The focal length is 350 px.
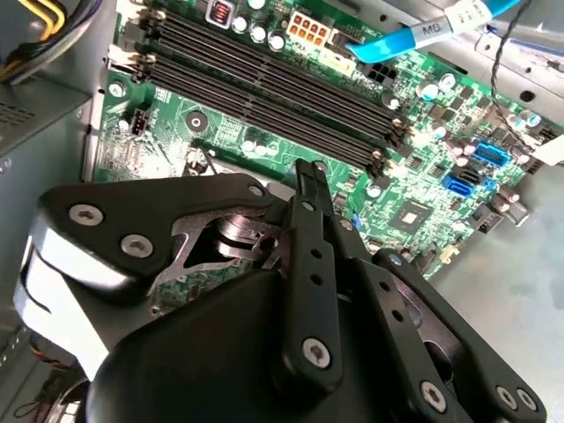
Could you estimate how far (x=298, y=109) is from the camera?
191 mm

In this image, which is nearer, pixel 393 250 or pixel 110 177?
pixel 393 250

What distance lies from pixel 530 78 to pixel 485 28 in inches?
1.87

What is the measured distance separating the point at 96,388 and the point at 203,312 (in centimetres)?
2.3

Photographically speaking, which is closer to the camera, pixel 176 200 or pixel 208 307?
pixel 208 307

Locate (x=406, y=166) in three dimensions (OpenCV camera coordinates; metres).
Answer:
(0.076, -0.026, 0.210)

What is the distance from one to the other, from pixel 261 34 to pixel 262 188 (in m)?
0.08

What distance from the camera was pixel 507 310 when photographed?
23.2cm

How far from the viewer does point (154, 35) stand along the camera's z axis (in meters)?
0.16

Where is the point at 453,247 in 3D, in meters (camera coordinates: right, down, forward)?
(0.120, 0.026, 0.241)

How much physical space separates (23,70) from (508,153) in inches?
10.24

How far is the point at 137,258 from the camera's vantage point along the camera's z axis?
7.0cm

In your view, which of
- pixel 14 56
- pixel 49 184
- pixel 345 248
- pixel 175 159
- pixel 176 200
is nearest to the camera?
pixel 176 200

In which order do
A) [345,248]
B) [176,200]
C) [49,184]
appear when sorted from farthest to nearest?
[49,184]
[345,248]
[176,200]

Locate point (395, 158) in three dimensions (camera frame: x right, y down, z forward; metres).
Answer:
(0.067, -0.030, 0.205)

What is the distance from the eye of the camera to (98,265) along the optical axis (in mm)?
66

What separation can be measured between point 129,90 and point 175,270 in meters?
0.13

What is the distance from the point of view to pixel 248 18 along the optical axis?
0.16 m

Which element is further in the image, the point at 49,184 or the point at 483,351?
the point at 49,184

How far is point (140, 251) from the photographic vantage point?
2.82 inches

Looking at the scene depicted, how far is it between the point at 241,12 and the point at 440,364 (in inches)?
6.36

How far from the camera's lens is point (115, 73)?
0.18 metres

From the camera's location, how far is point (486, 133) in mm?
197
